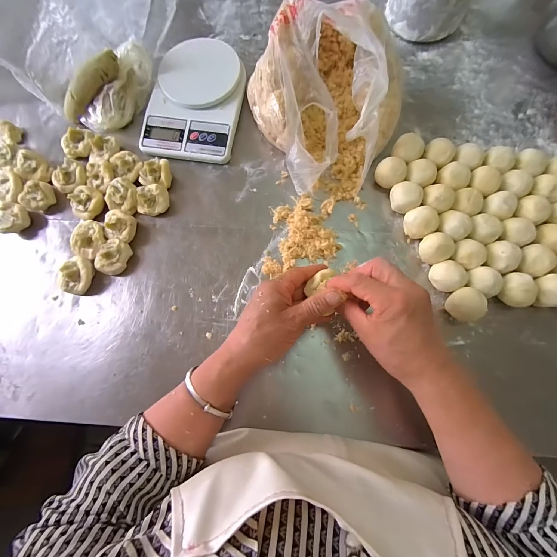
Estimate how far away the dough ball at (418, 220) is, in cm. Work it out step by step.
Edges: (402, 222), (439, 222)
Physical size ≈ 5.3 cm
Apparent size = 439 − 402 = 37 px
Focal length ≈ 270 px
Distance = focal length × physical size ÷ apparent size = 270 × 5.3 ÷ 37 = 38.7 cm
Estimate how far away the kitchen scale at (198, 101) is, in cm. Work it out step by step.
Edges: (209, 38), (182, 160)
Physical size ≈ 20.7 cm
Apparent size = √((209 − 182)² + (160 − 38)²) = 125 px
Distance = focal length × physical size ÷ apparent size = 270 × 20.7 ÷ 125 = 44.7 cm
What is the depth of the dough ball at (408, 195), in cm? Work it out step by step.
Edges: (389, 197), (423, 197)
Physical size ≈ 5.1 cm
Apparent size = 423 − 389 = 34 px
Distance = focal length × physical size ÷ apparent size = 270 × 5.1 ÷ 34 = 40.5 cm
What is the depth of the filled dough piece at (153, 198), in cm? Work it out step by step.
Edges: (136, 199), (169, 199)
Physical size ≈ 5.2 cm
Apparent size = 169 − 136 = 33 px
Distance = focal length × physical size ÷ apparent size = 270 × 5.2 ÷ 33 = 42.5 cm
